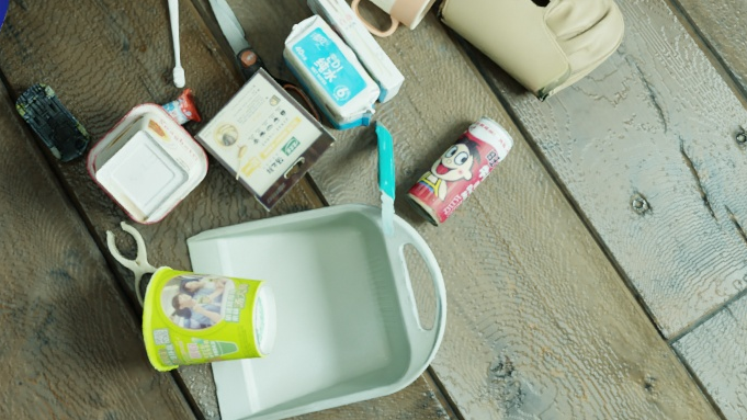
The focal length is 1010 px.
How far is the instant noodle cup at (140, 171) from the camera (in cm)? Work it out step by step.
Endpoints: (111, 198), (183, 127)
True size ≈ 11.3 cm
Apparent size = sqrt((183 - 111)^2 + (198 - 127)^2) = 101 px
Depth = focal length * true size / apparent size = 1010 * 11.3 / 101 = 113.0 cm
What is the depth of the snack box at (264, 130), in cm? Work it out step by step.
Endpoints: (229, 100), (306, 173)
True size ≈ 12.3 cm
Apparent size = sqrt((306 - 229)^2 + (173 - 100)^2) = 106 px
Depth = focal length * true size / apparent size = 1010 * 12.3 / 106 = 117.2 cm
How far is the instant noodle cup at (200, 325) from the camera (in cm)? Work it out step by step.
Endpoints: (142, 318), (276, 318)
True size ≈ 14.5 cm
Apparent size = 276 - 142 = 134 px
Depth = focal length * true size / apparent size = 1010 * 14.5 / 134 = 109.3 cm
